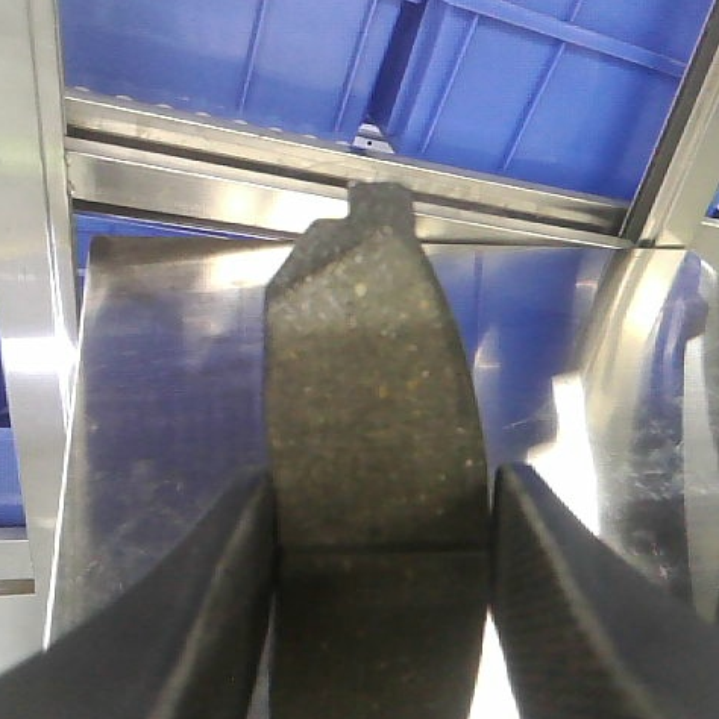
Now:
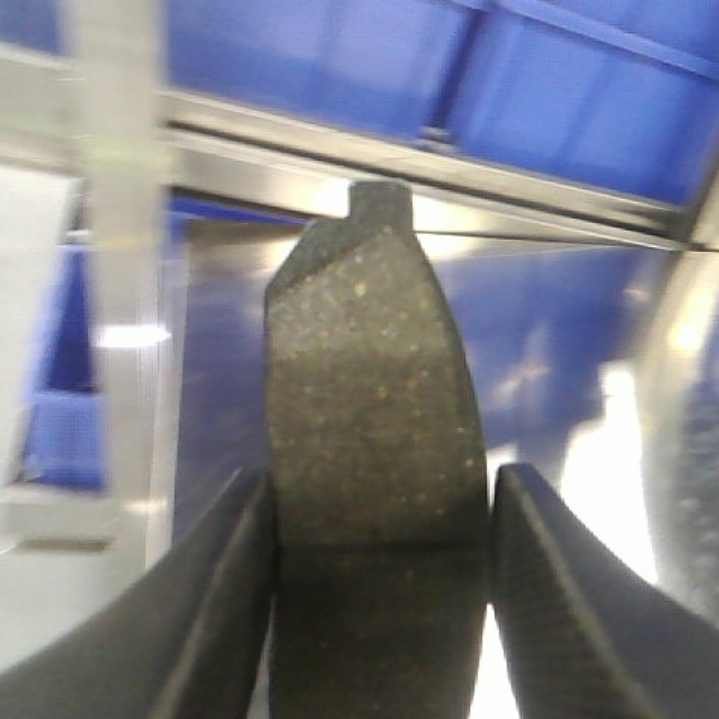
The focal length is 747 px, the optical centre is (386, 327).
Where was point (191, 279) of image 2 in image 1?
[100, 303]
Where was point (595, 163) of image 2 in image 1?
[539, 159]
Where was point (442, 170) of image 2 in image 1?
[380, 173]
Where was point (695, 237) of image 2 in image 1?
[644, 234]
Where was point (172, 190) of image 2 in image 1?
[78, 204]
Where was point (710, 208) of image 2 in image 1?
[659, 203]
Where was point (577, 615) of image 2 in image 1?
on the gripper
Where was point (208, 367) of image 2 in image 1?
[120, 405]
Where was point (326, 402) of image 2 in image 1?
moved
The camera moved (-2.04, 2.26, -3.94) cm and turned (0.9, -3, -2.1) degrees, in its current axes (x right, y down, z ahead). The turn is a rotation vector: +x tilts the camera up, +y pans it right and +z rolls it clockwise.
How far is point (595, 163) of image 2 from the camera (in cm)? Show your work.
Match in image 1: (539, 159)
Lens distortion: small
Corrected for the turn = (539, 159) rotated by (-0.9, 3, 2.1) degrees = (586, 176)
Shift in y = 176 − 163 = 13 px
Pixels from centre = 176 − 327 = -151 px
Depth = (focal length × move down − pixels from centre × move ahead) ÷ shift = (747 × 2.26 − (-151) × (-3.94)) ÷ 13 = (1688.22 − 594.94) ÷ 13 = 1093.28 ÷ 13 = 84.1 cm
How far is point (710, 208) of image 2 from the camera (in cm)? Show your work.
Match in image 1: (659, 203)
Lens distortion: small
Corrected for the turn = (659, 203) rotated by (-0.9, 3, 2.1) degrees = (708, 224)
Shift in y = 224 − 208 = 16 px
Pixels from centre = 224 − 327 = -103 px
Depth = (focal length × move down − pixels from centre × move ahead) ÷ shift = (747 × 2.26 − (-103) × (-3.94)) ÷ 16 = (1688.22 − 405.82) ÷ 16 = 1282.4 ÷ 16 = 80.2 cm
